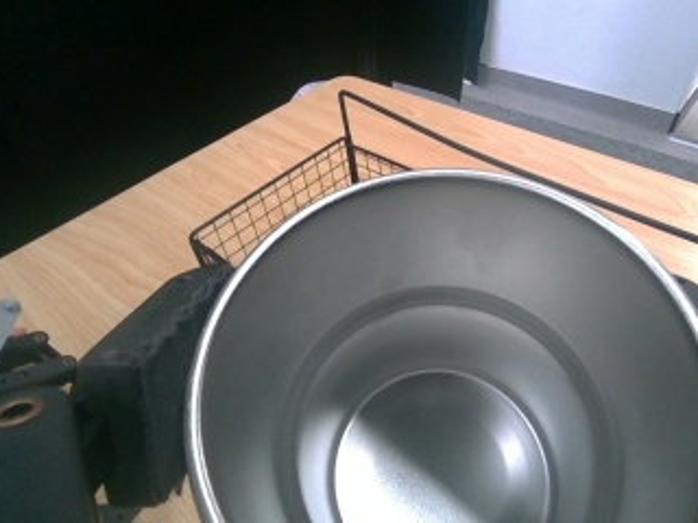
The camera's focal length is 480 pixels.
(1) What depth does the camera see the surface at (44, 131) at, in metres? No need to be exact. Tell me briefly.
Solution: The surface at (44, 131) lies at roughly 1.03 metres from the camera.
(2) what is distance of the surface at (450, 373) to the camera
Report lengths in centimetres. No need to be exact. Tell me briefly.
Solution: Along the camera's viewing axis, the surface at (450, 373) is 10 centimetres out.
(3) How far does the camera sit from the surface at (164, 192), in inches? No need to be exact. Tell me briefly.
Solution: In this image, the depth of the surface at (164, 192) is roughly 19 inches.
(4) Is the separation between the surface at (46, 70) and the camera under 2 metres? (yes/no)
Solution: yes
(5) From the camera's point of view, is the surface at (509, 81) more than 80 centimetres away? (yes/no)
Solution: yes
